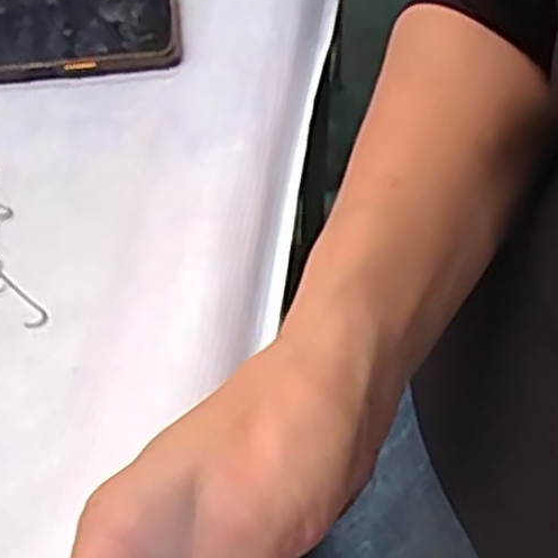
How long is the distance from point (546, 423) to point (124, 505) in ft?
0.605

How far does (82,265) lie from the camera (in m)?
0.425

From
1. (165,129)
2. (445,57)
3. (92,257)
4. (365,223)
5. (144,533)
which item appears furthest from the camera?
(165,129)

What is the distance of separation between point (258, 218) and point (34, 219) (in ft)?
0.386

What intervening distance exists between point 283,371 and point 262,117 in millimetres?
293

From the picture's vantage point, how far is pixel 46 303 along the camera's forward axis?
0.413 m

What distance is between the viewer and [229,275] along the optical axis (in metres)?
0.420

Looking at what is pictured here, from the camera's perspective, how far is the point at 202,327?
0.400m

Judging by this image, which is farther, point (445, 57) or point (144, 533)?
point (445, 57)

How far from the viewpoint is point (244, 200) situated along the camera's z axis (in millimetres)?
451

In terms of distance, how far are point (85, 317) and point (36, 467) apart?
80 mm

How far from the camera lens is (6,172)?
18.43 inches

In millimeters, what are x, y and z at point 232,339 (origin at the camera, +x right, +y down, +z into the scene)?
(-22, 29, 398)

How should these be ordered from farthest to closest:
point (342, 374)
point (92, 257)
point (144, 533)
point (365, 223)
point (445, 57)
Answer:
point (92, 257), point (445, 57), point (365, 223), point (342, 374), point (144, 533)

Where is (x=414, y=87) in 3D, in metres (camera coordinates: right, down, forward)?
(0.051, -0.071, 0.325)

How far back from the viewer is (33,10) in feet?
1.766

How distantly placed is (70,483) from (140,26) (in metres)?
0.297

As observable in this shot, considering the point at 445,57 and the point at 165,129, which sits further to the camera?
the point at 165,129

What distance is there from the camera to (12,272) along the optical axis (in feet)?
1.384

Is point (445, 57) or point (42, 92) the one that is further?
point (42, 92)

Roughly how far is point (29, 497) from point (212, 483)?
0.184 metres

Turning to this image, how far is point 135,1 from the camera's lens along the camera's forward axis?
541 millimetres

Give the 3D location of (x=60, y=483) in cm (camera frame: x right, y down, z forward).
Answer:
(-9.2, 8.6, 35.2)
